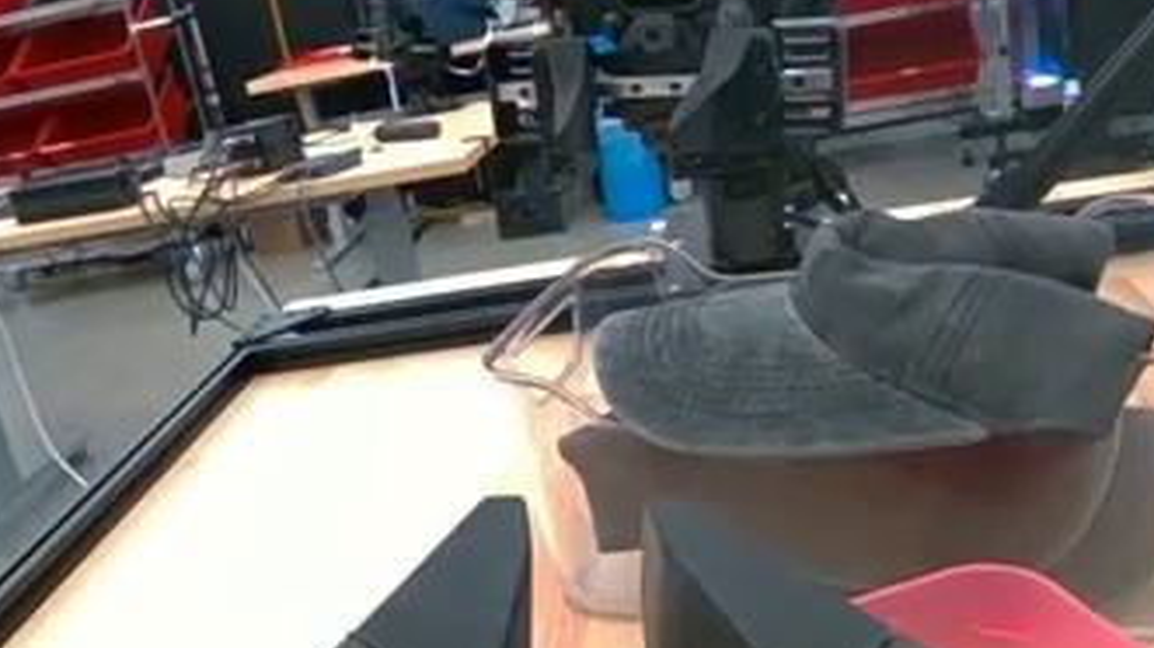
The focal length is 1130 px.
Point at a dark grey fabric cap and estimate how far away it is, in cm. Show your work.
Position in the image: (876, 353)
Endpoints: (597, 343), (1148, 343)
Span in the image = 1148 - 597 = 551 px
Actual span ~ 18.0 cm
Depth = focal length * actual span / span in the image = 1130 * 18.0 / 551 = 36.9 cm
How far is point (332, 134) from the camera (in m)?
2.55
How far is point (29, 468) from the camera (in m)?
3.17
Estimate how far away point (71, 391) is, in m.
3.62
